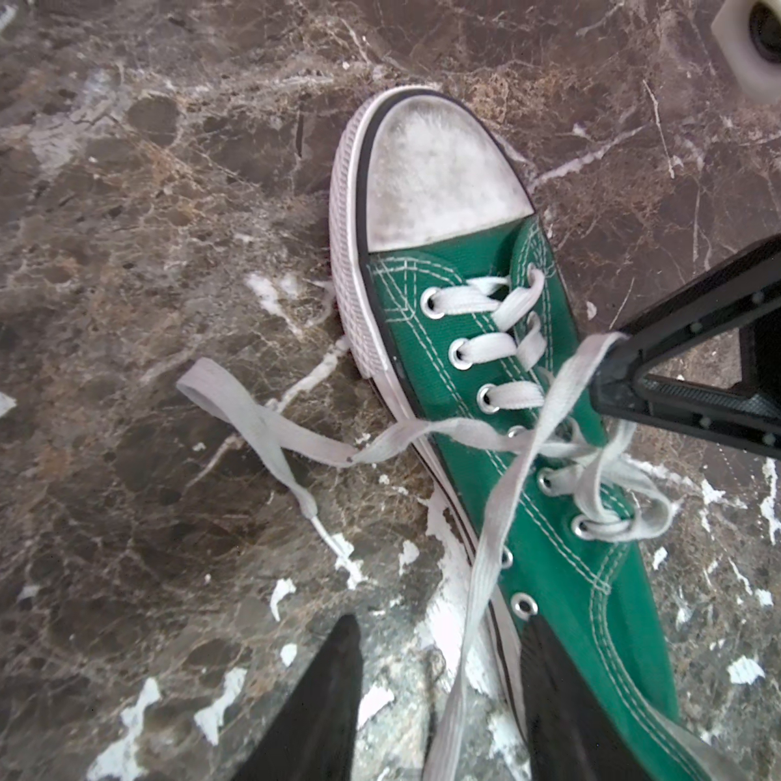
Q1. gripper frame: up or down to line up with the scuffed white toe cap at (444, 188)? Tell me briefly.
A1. Go up.

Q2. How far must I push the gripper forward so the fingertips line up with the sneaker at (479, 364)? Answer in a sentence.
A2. The approach-axis offset between the TCP and the sneaker at (479, 364) is 75 millimeters.

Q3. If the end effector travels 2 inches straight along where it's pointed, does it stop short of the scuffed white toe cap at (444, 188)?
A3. yes

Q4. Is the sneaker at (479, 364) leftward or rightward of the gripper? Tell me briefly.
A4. The sneaker at (479, 364) lies to the gripper's right.

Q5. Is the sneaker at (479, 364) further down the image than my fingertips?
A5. No.

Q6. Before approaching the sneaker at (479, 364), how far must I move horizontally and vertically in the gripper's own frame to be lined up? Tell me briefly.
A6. Shift 16 millimeters to the right and 28 millimeters up.

